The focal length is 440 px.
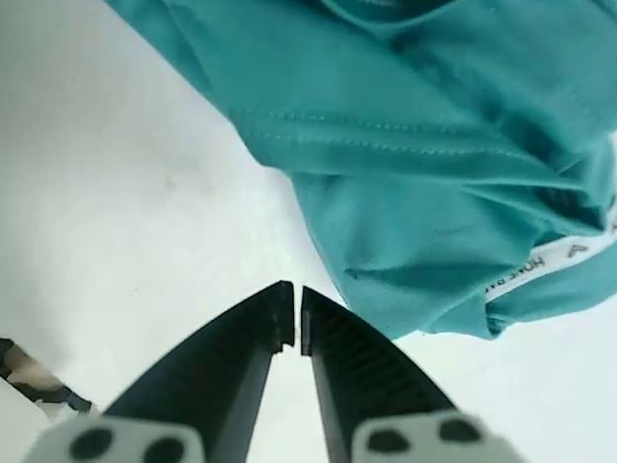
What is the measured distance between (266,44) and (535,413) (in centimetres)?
19.8

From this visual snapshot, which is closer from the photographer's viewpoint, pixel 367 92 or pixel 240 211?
pixel 367 92

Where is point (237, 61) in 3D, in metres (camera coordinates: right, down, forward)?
(-0.023, -0.054, 0.143)

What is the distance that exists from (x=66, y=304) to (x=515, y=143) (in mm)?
196

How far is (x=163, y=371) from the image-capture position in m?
0.094

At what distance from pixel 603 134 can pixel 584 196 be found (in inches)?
0.75

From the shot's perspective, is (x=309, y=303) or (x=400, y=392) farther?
(x=309, y=303)

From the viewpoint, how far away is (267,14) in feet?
0.449

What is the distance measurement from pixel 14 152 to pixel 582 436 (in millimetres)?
279

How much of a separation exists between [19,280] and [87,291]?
31 millimetres

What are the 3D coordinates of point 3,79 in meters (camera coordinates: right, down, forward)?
(-0.108, -0.054, 0.160)

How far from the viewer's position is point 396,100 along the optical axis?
0.137 meters

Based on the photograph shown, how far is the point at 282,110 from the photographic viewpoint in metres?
0.143

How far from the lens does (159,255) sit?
188 mm

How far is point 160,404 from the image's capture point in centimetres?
8.4

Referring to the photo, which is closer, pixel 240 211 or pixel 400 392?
pixel 400 392

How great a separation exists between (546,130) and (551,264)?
0.043 meters

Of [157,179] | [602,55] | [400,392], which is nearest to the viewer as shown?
[400,392]

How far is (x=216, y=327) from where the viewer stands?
4.40 inches

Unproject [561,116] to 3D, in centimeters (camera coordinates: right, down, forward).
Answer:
(7.4, -3.4, 13.0)

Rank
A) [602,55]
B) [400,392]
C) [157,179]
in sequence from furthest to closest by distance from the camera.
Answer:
[157,179] > [602,55] > [400,392]

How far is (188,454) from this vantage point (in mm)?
70

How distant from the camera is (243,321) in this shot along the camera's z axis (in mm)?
115
